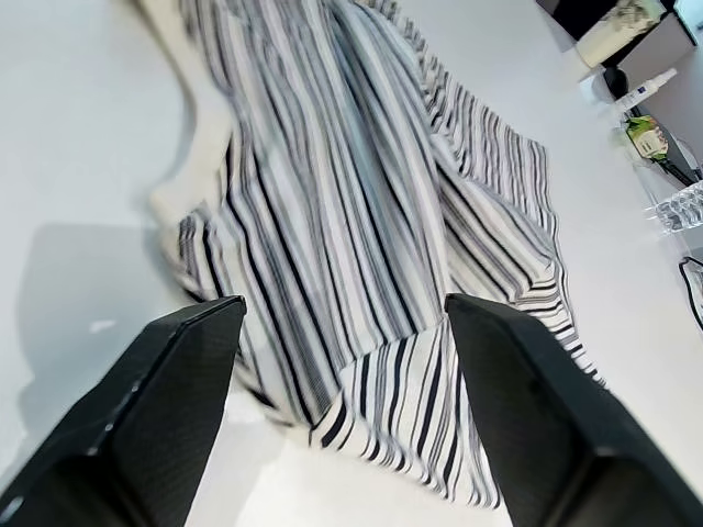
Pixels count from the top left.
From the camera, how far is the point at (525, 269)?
23.6 centimetres

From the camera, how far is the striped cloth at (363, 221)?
18.2 centimetres

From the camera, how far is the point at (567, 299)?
27.5 centimetres

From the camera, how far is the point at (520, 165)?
33.8 centimetres

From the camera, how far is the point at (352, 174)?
19.1 centimetres

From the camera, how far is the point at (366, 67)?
22.2 centimetres

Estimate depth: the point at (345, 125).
20.3 centimetres

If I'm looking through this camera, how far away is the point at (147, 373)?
5.9 centimetres

